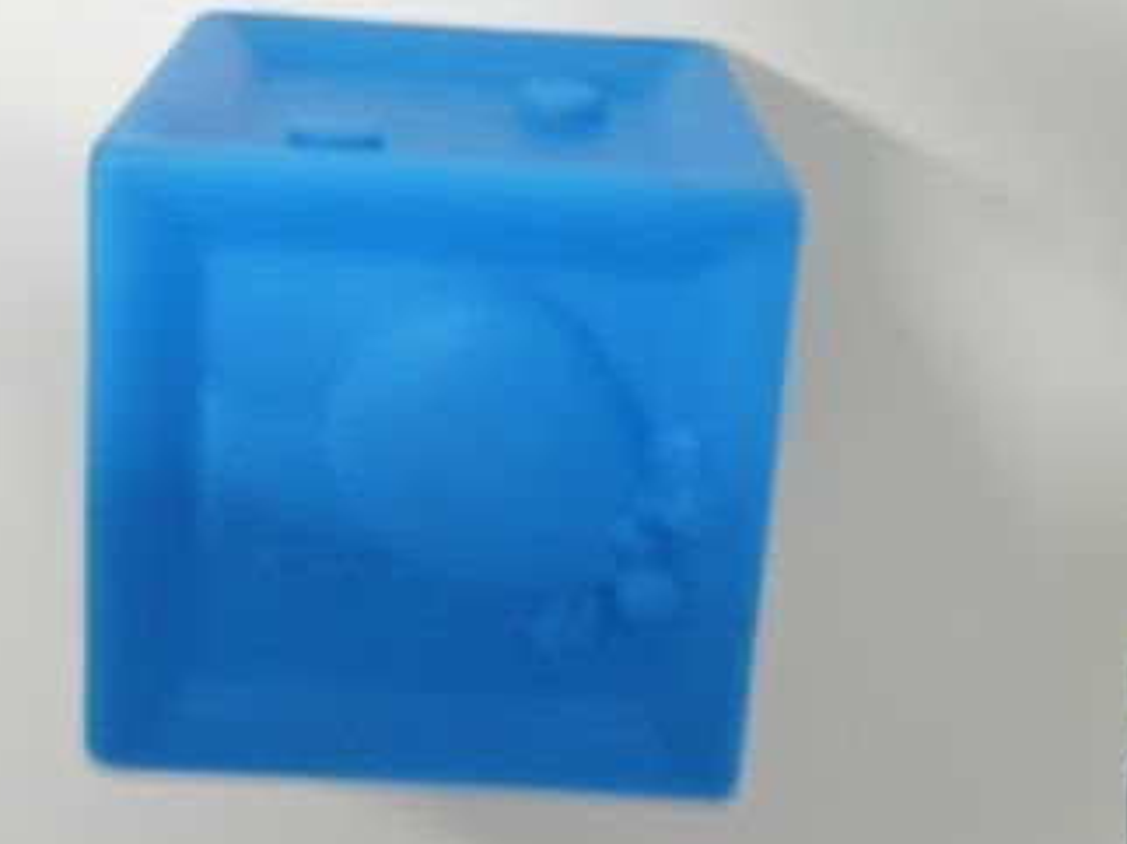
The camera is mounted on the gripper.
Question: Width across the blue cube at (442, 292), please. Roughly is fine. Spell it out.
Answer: five centimetres

